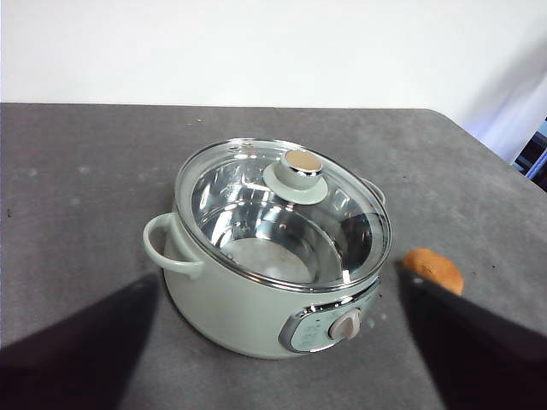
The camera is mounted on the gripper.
In this image, the closer of the lid and the knob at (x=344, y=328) to the gripper's fingertips is the knob.
Pushing the knob to the pot at (x=278, y=243) moves it, in depth from the camera, farther
